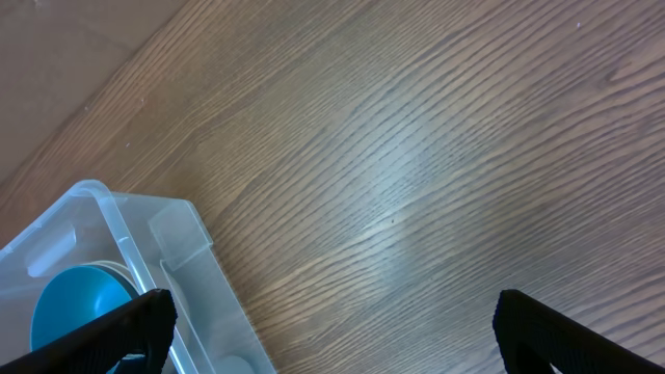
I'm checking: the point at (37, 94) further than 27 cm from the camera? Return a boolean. true
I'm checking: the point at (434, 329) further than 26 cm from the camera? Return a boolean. true
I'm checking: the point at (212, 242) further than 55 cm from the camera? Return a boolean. false
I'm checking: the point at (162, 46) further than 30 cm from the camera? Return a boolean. true
